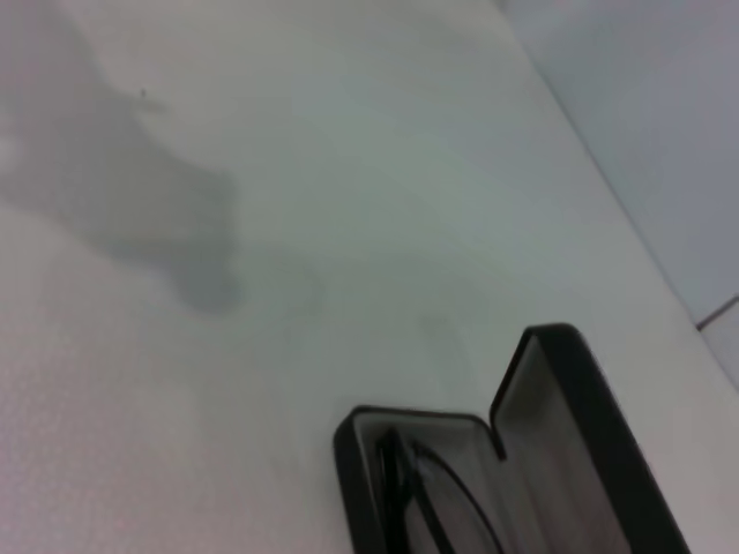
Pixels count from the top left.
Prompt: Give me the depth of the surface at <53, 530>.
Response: 7.4 inches

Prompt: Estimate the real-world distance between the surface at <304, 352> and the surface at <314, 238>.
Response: 2.6 inches

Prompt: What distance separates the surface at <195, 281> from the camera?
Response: 10.6 inches

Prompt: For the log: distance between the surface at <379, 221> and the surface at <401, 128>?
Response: 3.6 inches

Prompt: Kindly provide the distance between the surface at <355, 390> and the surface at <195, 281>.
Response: 2.9 inches

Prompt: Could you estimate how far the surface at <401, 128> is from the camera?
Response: 16.7 inches

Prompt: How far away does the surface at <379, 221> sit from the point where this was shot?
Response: 14.0 inches

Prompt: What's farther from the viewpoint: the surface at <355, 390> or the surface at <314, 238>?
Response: the surface at <314, 238>

